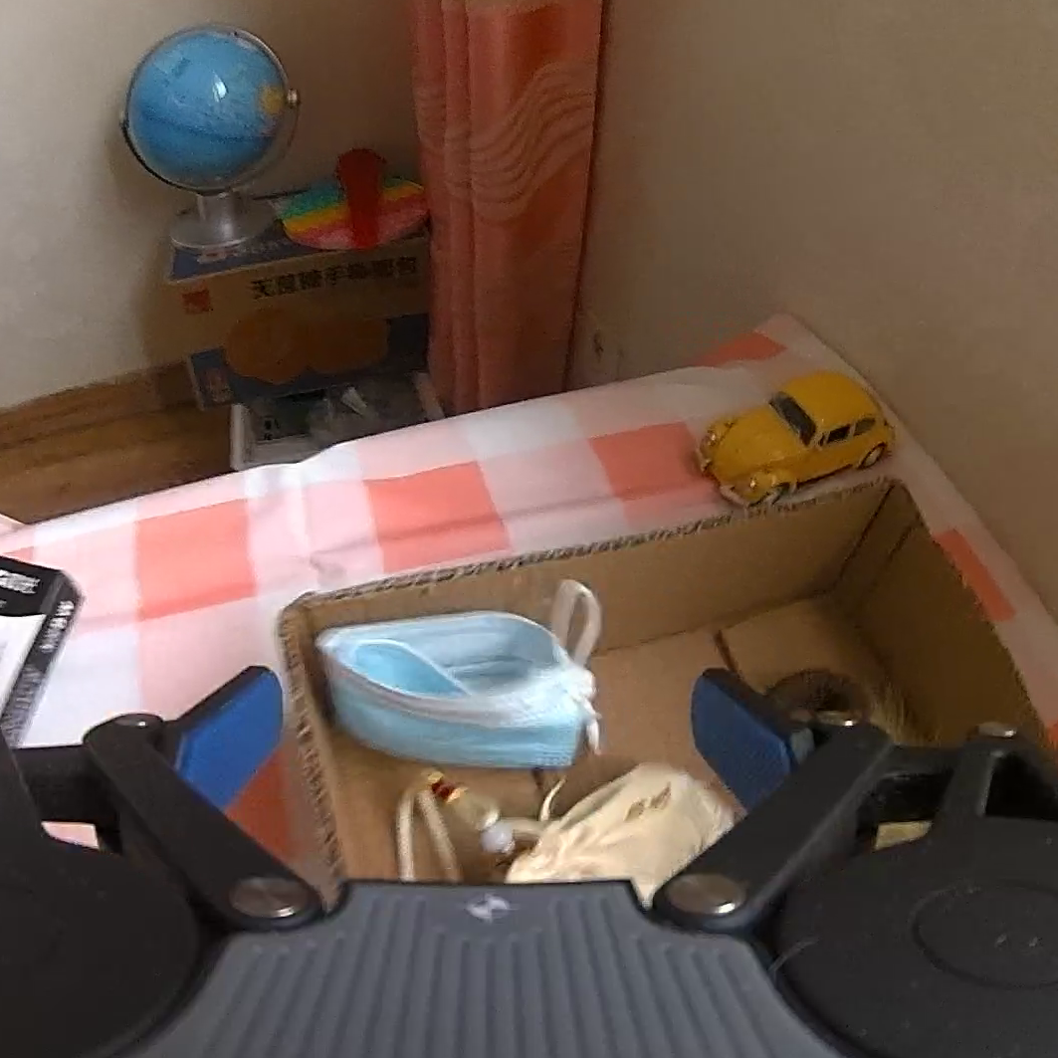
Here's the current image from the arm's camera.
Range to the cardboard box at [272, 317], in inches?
Its depth is about 34.6 in.
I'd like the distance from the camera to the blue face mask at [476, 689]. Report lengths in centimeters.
I'd say 21.3 cm.
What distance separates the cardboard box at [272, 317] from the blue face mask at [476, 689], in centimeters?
I get 77.2 cm.
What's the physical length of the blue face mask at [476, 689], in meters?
About 0.081 m.
